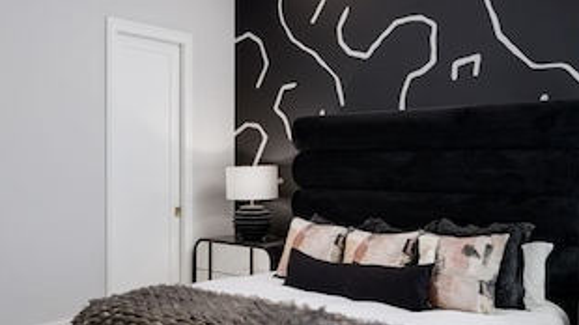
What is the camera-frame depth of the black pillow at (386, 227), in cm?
373.4
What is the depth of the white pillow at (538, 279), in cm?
319.9
